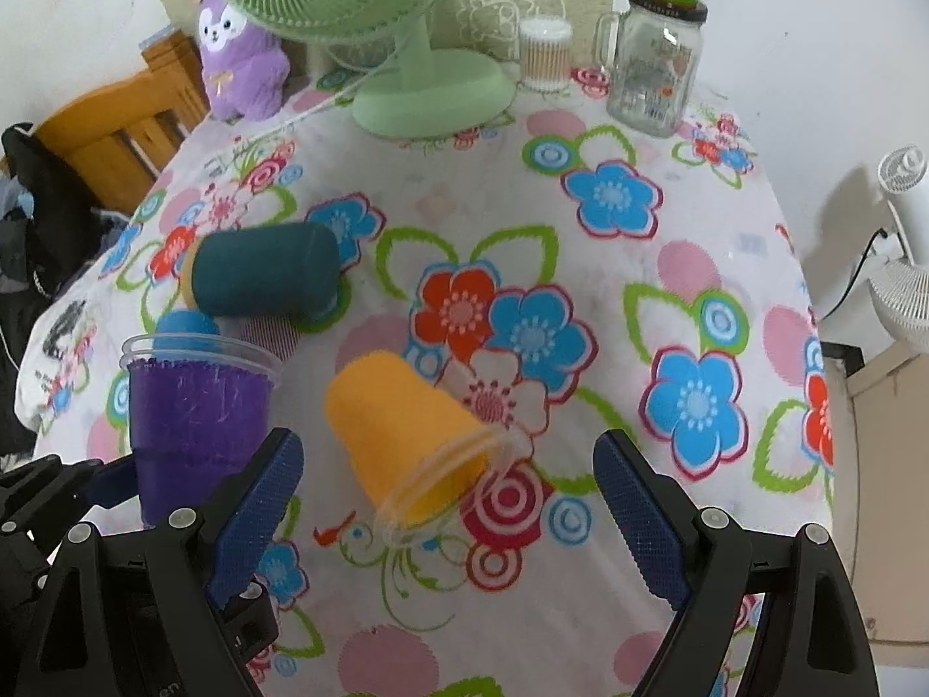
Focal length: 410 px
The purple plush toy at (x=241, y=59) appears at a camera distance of 14.1 inches.
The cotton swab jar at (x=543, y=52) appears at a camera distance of 13.2 inches.
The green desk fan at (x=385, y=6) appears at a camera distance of 8.8 inches.
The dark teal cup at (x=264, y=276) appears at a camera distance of 9.5 inches.
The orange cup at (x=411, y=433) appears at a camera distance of 6.5 inches.
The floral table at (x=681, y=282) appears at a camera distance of 10.0 inches.
